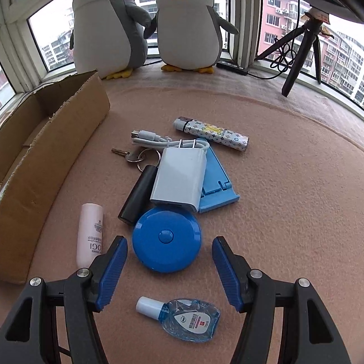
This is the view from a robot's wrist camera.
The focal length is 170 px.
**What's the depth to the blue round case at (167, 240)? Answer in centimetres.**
It's about 11.3 centimetres away.

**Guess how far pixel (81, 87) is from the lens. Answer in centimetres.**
Roughly 14.3 centimetres from the viewpoint.

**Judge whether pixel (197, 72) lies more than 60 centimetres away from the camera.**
Nope.

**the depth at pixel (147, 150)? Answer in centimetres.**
Close to 17.0 centimetres.

